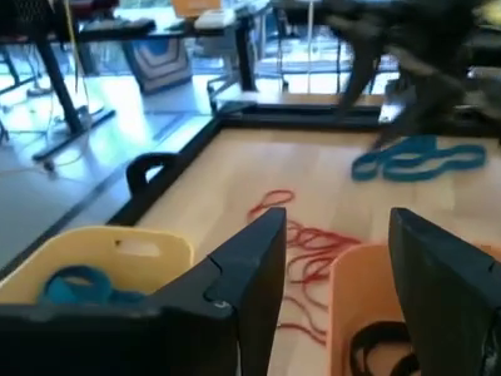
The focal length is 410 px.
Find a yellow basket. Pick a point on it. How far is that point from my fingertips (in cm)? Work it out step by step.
Where the fingertips would meet: pixel (341, 225), depth ≈ 11.0 cm
Yellow basket: pixel (143, 257), depth ≈ 37.2 cm
Ahead = object depth − fingertip depth = 37.2 − 11.0 = 26.2 cm
Right of the fingertips ≈ -15.8 cm
Down from the fingertips ≈ 7.6 cm
Distance = √(ahead² + right² + down²) = √(26.2² + (-15.8)² + 7.6²) = 31.5 cm
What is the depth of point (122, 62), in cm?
354.0
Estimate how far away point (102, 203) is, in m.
2.114
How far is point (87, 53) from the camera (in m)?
3.501
